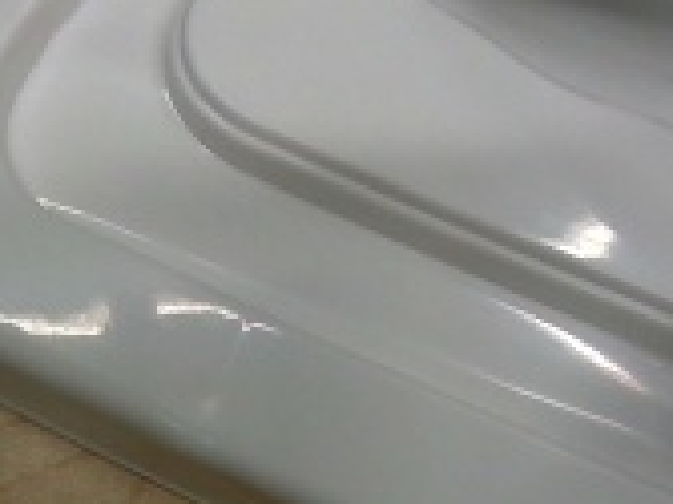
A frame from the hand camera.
Checking: how far is point (x=34, y=292) from point (x=497, y=14)? [cm] Looks like 8 centimeters.
Depth of point (x=223, y=223) from the viewer? [cm] Roughly 11 centimeters.
How long would a straight line from point (x=445, y=268) to point (x=98, y=167) be? [cm] Looks like 5 centimeters.
Is the camera more than 20 centimeters away from point (x=106, y=42)? nope
In this picture, how far from the camera is point (x=34, y=292)? [cm] About 9 centimeters.
Checking: how far is point (x=445, y=268) from my camera right now? [cm] It's roughly 11 centimeters from the lens.
